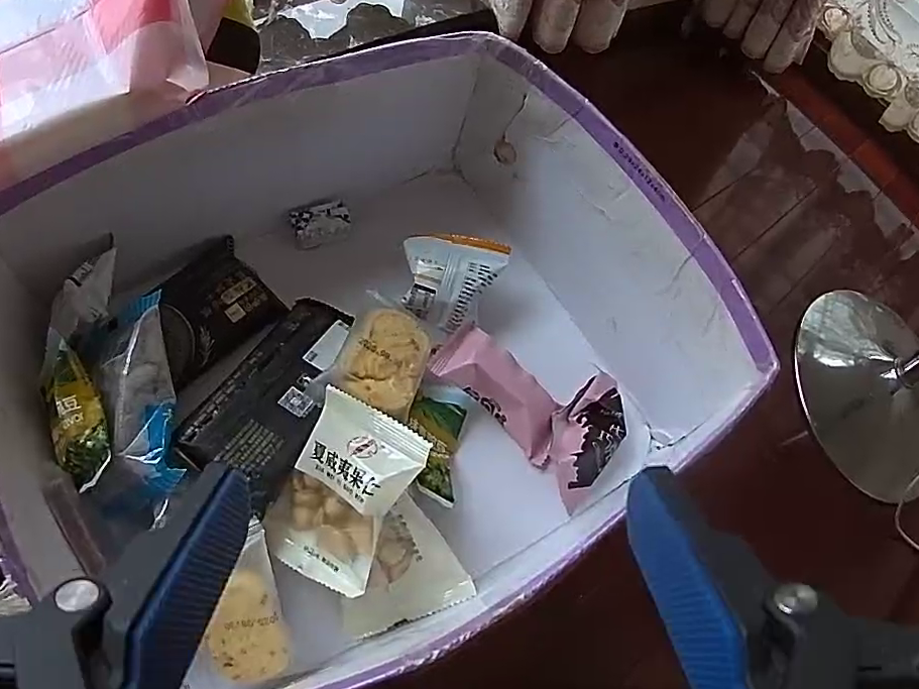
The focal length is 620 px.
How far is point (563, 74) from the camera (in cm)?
127.5
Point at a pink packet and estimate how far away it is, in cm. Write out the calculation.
Position in the image: (471, 361)
Opposite edges: (445, 344), (551, 434)
Size in pixels = √((551 − 445)² + (434 − 344)²) = 139 px
Actual size ≈ 7.5 cm
Distance from the camera = focal length × actual size ÷ size in pixels = 620 × 7.5 ÷ 139 = 33.5 cm
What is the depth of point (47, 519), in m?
0.21
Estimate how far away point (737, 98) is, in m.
1.48
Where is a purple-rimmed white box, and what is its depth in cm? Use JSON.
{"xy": [443, 134], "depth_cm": 38.8}
